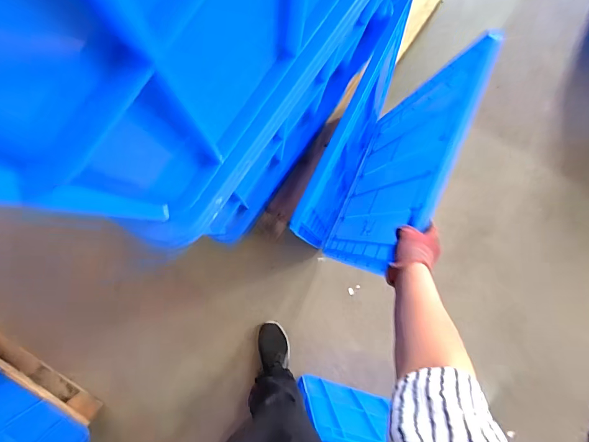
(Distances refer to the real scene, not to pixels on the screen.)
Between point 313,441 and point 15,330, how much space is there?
1.00 m

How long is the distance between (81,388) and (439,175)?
3.975 feet

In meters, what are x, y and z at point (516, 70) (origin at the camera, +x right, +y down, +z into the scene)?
(0.849, -0.576, 1.378)

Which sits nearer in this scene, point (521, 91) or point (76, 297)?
point (76, 297)

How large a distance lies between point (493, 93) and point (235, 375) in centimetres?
144.4

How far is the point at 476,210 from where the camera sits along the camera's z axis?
4.612 ft

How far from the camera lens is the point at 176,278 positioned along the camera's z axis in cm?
121.9

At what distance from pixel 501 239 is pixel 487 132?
425 millimetres

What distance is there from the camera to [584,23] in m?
1.30

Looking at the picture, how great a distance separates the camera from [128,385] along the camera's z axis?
3.894 feet

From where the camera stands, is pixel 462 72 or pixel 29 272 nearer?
pixel 462 72

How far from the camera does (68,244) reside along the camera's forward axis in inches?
45.97

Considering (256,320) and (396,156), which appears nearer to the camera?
(396,156)

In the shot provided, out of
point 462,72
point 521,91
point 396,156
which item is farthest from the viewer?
point 521,91

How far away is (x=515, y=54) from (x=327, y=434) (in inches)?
58.66

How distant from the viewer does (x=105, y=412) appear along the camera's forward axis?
1161 mm

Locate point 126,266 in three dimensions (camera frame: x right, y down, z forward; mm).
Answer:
(-559, 150, 1200)

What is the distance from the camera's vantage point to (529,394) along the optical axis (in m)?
1.25

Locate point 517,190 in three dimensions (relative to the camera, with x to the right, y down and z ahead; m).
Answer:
(0.795, -0.110, 1.288)

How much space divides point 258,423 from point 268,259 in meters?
0.51

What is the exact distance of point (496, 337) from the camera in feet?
4.19

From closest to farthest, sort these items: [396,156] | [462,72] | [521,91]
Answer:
[462,72]
[396,156]
[521,91]

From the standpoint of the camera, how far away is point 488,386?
1322 mm
